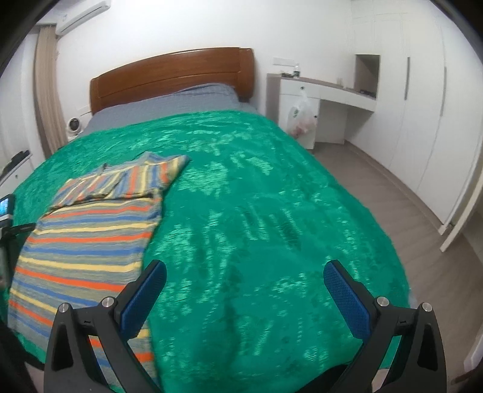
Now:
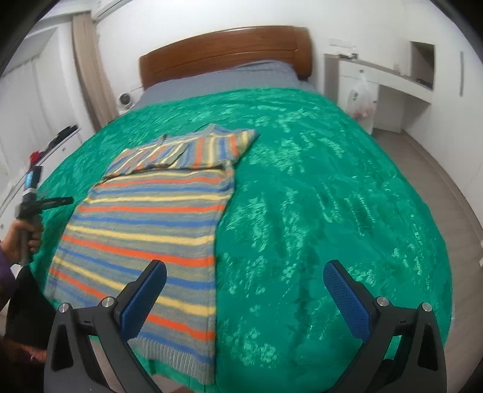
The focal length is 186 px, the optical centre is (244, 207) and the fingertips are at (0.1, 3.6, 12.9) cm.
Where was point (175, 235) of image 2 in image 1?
[109, 263]
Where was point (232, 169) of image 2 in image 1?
[160, 196]
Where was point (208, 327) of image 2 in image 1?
[144, 349]
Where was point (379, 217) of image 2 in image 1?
[306, 228]
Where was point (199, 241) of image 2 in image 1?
[128, 268]
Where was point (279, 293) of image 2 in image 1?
[205, 313]
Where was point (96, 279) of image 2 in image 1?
[48, 309]
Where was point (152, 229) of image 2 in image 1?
[89, 259]
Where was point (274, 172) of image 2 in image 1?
[200, 196]
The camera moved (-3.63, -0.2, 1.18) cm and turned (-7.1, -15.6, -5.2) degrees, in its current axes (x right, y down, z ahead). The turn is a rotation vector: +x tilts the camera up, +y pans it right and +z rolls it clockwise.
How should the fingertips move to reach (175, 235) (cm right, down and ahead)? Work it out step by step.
Match in image 1: (109, 263)
Lens distortion: too large to triangulate
Estimated depth: about 22.4 cm
Right of the camera: about -8.7 cm
Down from the camera: about 3.6 cm
Offset = (right, down, depth) - fingertips = (-8.7, 3.6, 22.4) - (0.1, 3.6, 12.9) = (-8.8, 0.0, 9.5) cm
If I closed now, would that point be between the fingertips? no
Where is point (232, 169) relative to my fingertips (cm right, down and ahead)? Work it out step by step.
Match in image 1: (160, 196)
Lens distortion: too large to triangulate
Estimated depth: about 30.6 cm
Right of the camera: about -2.0 cm
Down from the camera: about -6.4 cm
Offset = (right, down, depth) - fingertips = (-2.0, -6.4, 30.6) - (0.1, 3.6, 12.9) = (-2.1, -10.0, 17.7) cm
If I closed now, would that point be between the fingertips? no
